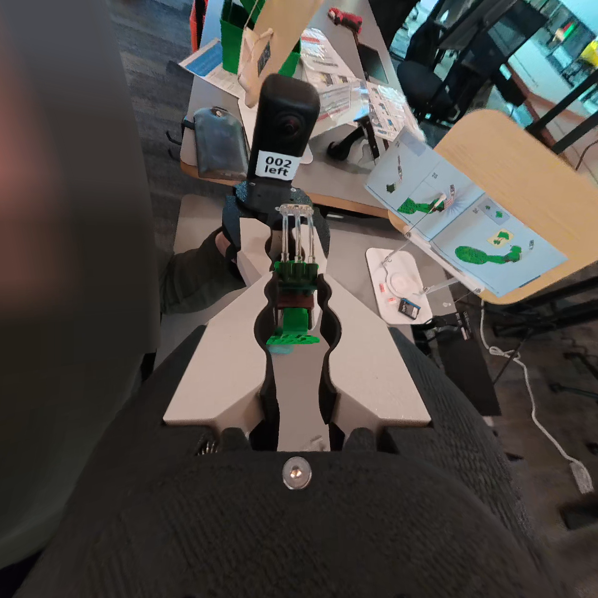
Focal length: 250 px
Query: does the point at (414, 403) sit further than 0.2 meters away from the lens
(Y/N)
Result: N
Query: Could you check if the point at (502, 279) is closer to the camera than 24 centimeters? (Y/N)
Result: N
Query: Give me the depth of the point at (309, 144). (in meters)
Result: 0.692 meters
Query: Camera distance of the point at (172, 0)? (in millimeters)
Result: 2124 millimeters
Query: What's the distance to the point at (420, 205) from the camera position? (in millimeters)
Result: 511 millimeters
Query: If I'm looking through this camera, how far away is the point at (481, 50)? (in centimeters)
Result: 168.7 centimeters
